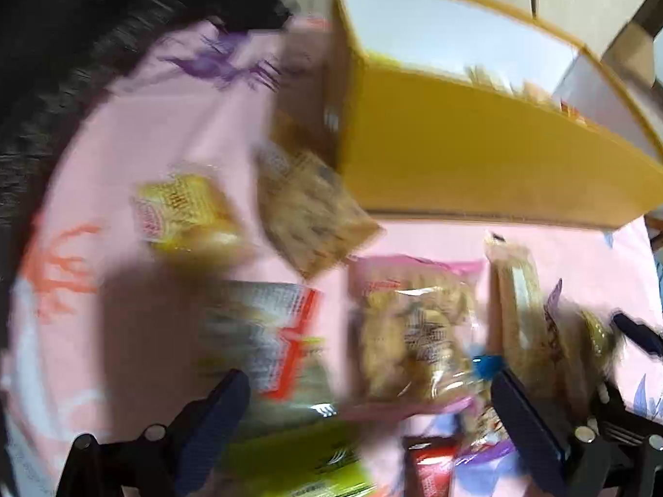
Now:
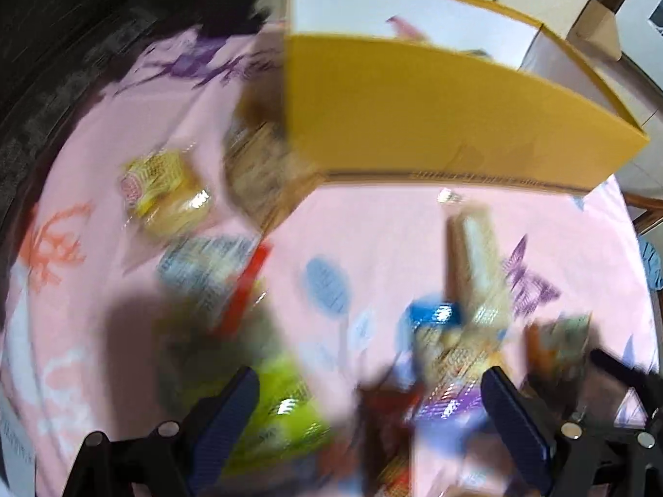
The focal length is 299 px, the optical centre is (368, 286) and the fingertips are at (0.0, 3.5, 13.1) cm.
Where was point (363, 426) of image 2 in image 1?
[406, 476]
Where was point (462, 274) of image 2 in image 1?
[508, 327]
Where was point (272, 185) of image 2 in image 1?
[319, 228]
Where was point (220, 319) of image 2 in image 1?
[271, 380]
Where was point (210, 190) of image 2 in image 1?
[240, 222]
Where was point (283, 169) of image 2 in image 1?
[332, 212]
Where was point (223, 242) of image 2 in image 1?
[267, 292]
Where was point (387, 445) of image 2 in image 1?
[429, 491]
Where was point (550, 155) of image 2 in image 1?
[589, 198]
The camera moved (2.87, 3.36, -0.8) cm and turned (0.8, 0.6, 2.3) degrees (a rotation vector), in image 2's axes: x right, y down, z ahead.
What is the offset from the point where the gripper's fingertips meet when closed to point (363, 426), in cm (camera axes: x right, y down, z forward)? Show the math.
Match in image 1: (406, 476)
Lens distortion: too large to triangulate
Depth ≈ 16.4 cm
Right of the camera ≈ -0.3 cm
Down from the camera ≈ 8.3 cm
From the fingertips = (right, down, depth) - fingertips = (-0.3, 8.3, 16.4) - (0.0, 3.5, 13.1) = (-0.3, 4.8, 3.3) cm
Is that point where the fingertips would close? no
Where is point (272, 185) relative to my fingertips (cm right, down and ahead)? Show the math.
Match in image 1: (319, 228)
Lens distortion: too large to triangulate
Depth ≈ 16.8 cm
Right of the camera ≈ -5.8 cm
Down from the camera ≈ -6.2 cm
From the fingertips = (right, down, depth) - fingertips = (-5.8, -6.2, 16.8) - (0.0, 3.5, 13.1) = (-5.8, -9.7, 3.7) cm
Is that point where the fingertips would close? no
